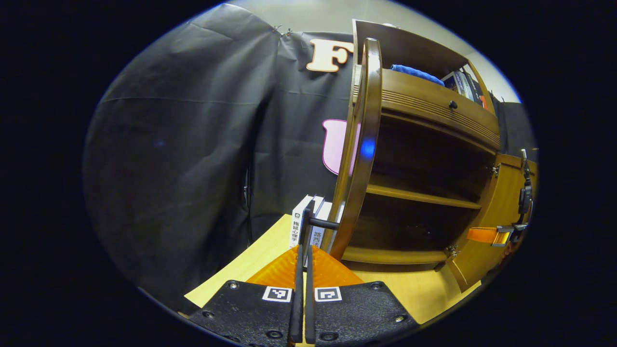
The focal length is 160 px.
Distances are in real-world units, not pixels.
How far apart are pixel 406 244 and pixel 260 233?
29.35 inches

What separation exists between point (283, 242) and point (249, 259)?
18.3 cm

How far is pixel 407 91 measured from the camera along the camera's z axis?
276mm

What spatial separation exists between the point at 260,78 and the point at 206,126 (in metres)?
0.339

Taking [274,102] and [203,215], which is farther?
[274,102]

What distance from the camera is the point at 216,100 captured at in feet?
1.232

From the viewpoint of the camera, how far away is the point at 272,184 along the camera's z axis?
75.8 centimetres

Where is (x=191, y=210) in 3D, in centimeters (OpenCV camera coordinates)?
(-39.6, 13.4, 39.3)

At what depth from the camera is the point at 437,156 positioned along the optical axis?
0.529 m

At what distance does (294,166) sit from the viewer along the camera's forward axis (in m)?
0.787

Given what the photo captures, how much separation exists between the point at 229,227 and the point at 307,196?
0.409 m

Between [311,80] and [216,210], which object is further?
[311,80]

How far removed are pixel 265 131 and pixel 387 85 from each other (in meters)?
0.541

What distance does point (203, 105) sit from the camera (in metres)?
0.340

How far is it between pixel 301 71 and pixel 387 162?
70.3 centimetres

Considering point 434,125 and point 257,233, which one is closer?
point 434,125

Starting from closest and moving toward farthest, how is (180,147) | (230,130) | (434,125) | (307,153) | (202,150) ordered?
(434,125)
(180,147)
(202,150)
(230,130)
(307,153)

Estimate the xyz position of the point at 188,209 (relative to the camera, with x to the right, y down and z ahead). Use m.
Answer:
(-0.398, 0.126, 0.381)

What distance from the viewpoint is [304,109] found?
27.84 inches

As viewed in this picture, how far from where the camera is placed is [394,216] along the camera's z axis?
0.703 metres

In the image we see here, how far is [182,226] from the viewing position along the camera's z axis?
35.9cm

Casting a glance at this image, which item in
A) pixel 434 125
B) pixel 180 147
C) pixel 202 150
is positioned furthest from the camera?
pixel 202 150

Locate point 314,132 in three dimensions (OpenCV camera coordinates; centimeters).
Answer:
(2.1, -23.9, 72.8)
